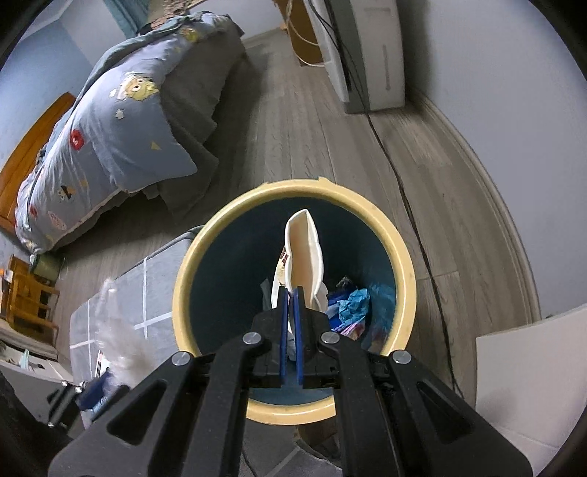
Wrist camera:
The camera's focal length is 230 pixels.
Q1. Please tell me the depth of the yellow-rimmed bin located at 228,228 as seen from the camera.
A1. 28.1 cm from the camera.

Q2. Could you work out the distance between the yellow-rimmed bin located at 228,228 and the spot at pixel 389,62?
A2. It comes to 70.7 cm.

Q3. Tell me which of the spot at pixel 443,123 and the spot at pixel 311,324 is more distant from the lens.
A3. The spot at pixel 443,123 is deeper.

Q4. camera to the spot at pixel 389,62 distance pls
A4. About 49.6 cm from the camera.

Q5. Taking depth into account, what's the distance between the spot at pixel 302,136 and the spot at pixel 311,152?
A5. It comes to 9.7 cm.

Q6. Give me the range from the camera to the spot at pixel 311,152.
A6. Roughly 65.9 cm.

Q7. How far apart, point to point, are the spot at pixel 443,123 and the spot at pixel 321,398?
A7. It's about 72.9 cm.

